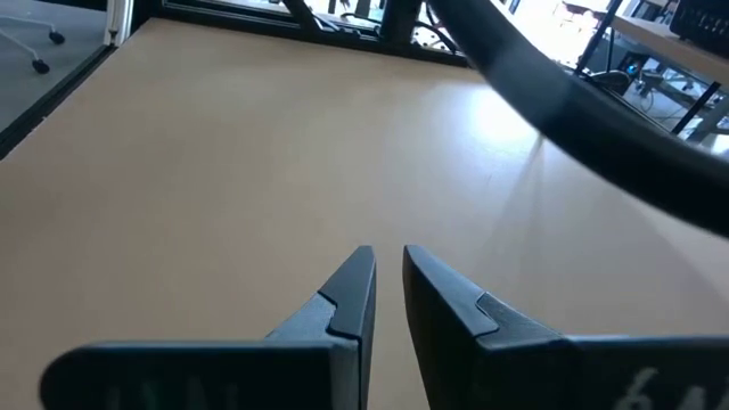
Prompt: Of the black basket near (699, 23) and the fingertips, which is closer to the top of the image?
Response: the black basket near (699, 23)

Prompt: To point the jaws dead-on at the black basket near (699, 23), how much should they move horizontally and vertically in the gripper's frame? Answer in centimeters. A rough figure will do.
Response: right by 29, up by 9

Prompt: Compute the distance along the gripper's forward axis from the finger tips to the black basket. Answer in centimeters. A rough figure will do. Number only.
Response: 28

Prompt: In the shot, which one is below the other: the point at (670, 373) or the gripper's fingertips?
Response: the point at (670, 373)

